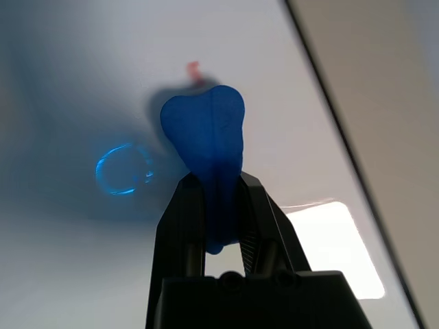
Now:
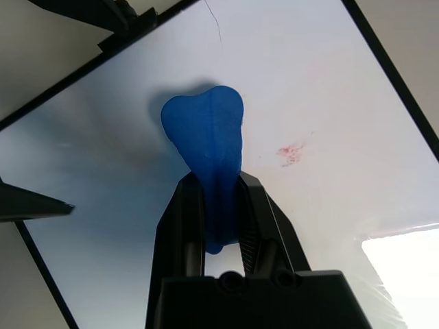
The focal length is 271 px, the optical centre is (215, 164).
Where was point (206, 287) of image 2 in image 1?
on the gripper
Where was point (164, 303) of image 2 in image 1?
on the gripper
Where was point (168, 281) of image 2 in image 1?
on the gripper
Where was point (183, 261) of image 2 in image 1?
on the gripper
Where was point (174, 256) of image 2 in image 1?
on the gripper
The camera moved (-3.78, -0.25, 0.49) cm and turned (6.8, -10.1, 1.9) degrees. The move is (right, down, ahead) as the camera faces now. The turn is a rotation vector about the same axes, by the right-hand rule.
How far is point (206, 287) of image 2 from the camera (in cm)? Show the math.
In image 1: it moves with the camera, so can't triangulate
Depth ≈ 6.4 cm
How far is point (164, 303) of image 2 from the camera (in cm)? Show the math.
In image 1: it moves with the camera, so can't triangulate
Depth ≈ 6.0 cm
